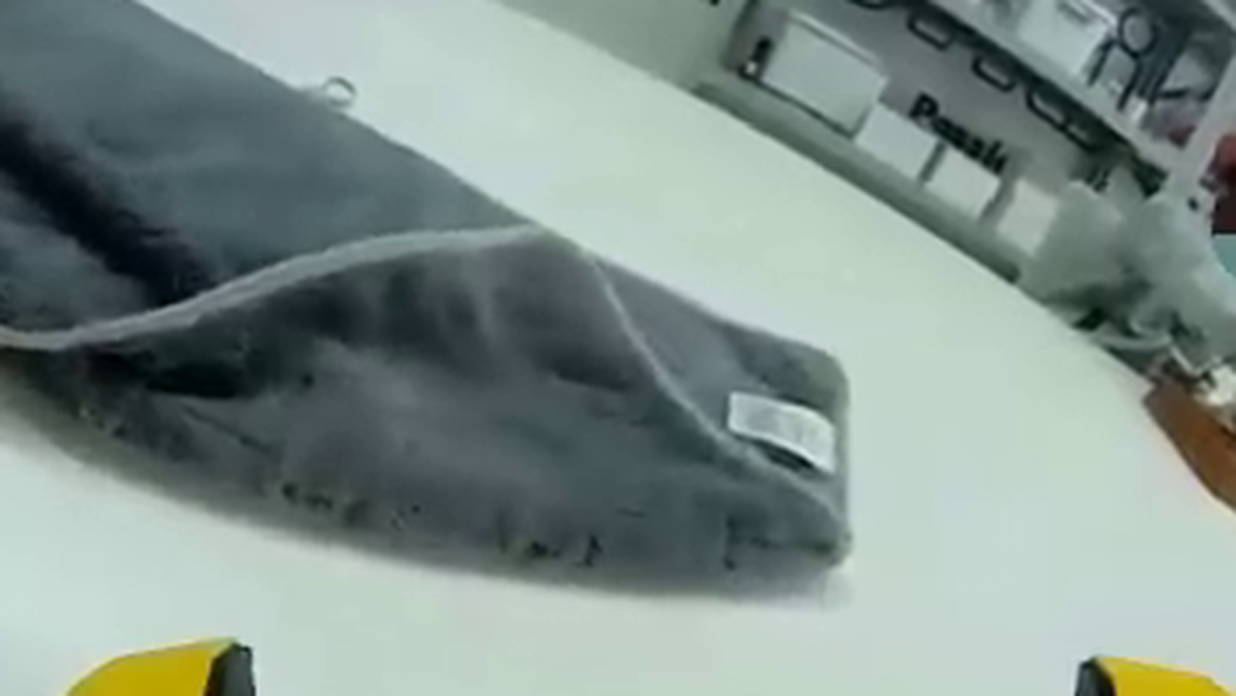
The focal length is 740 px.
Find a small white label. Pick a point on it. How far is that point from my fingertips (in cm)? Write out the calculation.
Where the fingertips would meet: pixel (700, 627), depth ≈ 12.8 cm
Small white label: pixel (786, 428), depth ≈ 31.6 cm
Ahead = object depth − fingertip depth = 31.6 − 12.8 = 18.8 cm
Right of the fingertips ≈ 5.3 cm
Down from the fingertips ≈ -1.1 cm
Total distance = √(ahead² + right² + down²) = √(18.8² + 5.3² + (-1.1)²) = 19.6 cm
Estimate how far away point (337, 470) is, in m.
0.187
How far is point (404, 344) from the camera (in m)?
0.229
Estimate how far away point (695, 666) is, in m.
0.197
